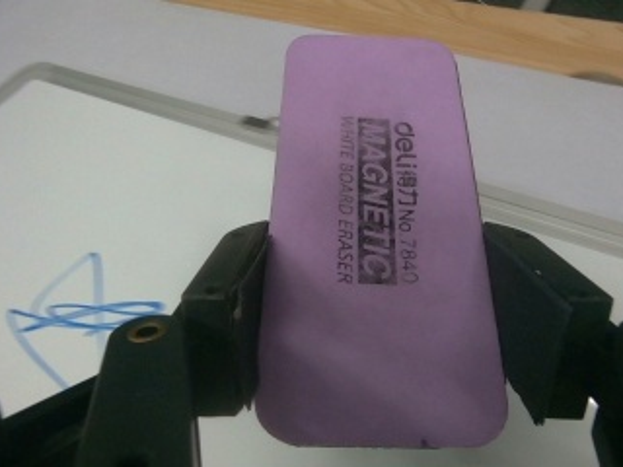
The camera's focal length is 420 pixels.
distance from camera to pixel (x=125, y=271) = 213mm.
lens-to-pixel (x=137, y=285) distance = 207mm.
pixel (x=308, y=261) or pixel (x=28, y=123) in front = Pixel (x=308, y=261).
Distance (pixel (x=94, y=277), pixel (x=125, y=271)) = 16mm.
